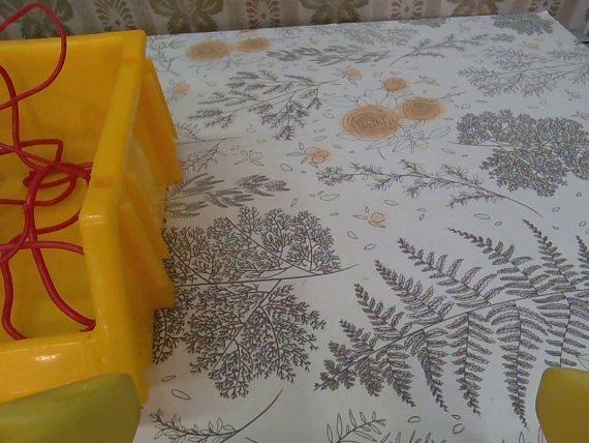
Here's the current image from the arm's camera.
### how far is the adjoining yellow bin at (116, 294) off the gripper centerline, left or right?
71 mm left.

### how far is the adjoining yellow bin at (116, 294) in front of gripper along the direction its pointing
40 mm.

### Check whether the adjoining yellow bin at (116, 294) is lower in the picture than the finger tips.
No.

